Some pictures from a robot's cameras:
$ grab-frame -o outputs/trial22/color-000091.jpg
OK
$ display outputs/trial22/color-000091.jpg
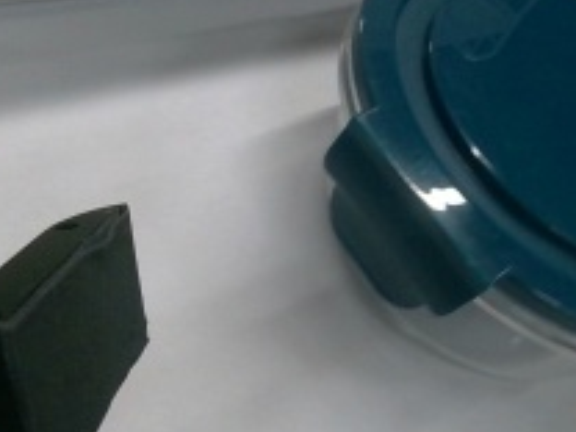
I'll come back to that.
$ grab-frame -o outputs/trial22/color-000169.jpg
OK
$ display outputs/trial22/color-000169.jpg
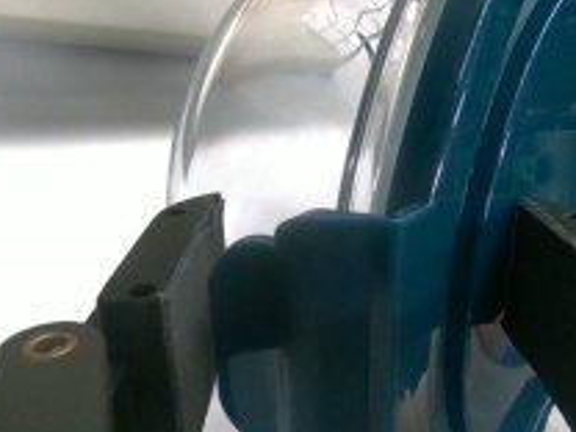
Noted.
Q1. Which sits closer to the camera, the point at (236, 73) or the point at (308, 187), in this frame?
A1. The point at (308, 187)

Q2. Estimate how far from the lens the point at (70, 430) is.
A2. ~2.4 inches

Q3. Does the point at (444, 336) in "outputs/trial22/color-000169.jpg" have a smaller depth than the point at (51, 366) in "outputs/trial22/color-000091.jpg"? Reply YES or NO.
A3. NO

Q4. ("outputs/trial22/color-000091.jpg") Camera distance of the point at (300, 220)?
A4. ~8.2 inches

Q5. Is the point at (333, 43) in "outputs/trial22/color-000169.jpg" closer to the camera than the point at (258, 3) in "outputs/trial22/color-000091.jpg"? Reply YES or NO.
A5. YES

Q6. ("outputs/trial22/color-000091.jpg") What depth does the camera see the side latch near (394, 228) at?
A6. ~5.5 inches

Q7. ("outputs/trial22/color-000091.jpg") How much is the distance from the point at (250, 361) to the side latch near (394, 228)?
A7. ~2.5 inches

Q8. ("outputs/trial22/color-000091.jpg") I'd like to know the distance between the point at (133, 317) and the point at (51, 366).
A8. ~0.9 inches

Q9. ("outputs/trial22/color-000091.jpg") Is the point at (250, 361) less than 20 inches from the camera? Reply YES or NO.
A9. YES

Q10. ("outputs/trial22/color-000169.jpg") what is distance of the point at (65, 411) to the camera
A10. ~2.5 inches

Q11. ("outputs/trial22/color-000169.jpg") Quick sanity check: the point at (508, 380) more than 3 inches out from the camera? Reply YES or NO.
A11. YES

